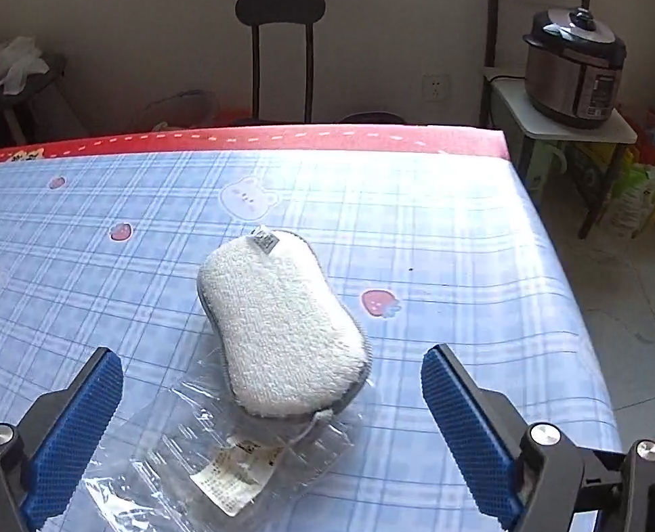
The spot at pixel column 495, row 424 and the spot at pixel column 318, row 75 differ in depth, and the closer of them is the spot at pixel column 495, row 424.
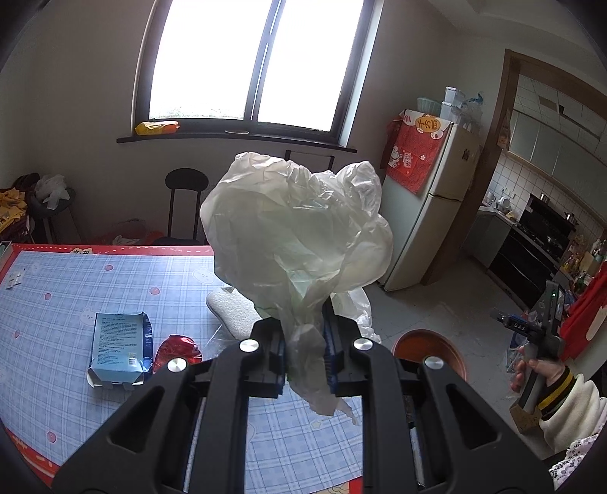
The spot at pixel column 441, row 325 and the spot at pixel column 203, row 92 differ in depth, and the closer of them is the spot at pixel column 203, row 92.
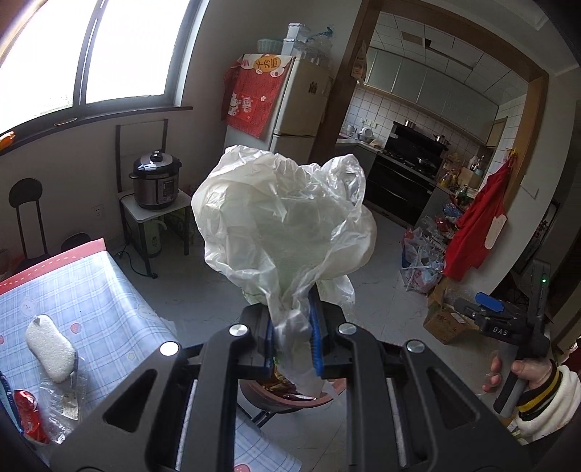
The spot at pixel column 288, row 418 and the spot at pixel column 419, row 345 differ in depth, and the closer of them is the spot at pixel column 419, row 345.
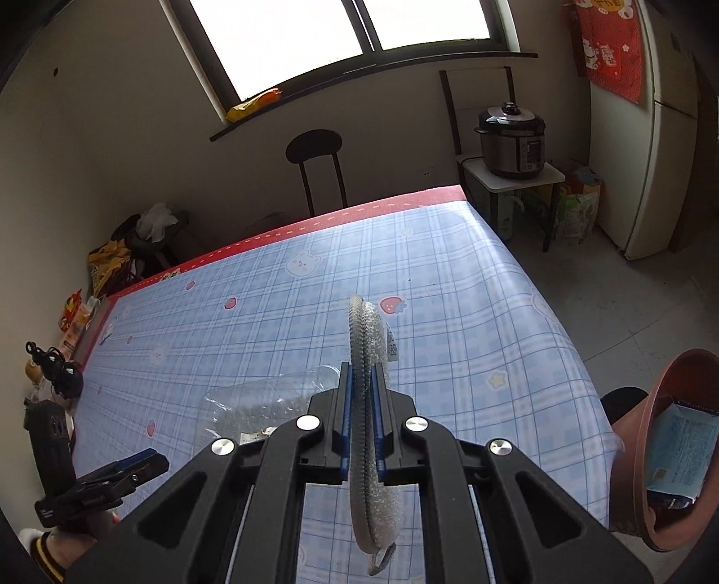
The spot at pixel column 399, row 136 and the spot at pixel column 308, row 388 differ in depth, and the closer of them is the spot at pixel column 308, row 388.
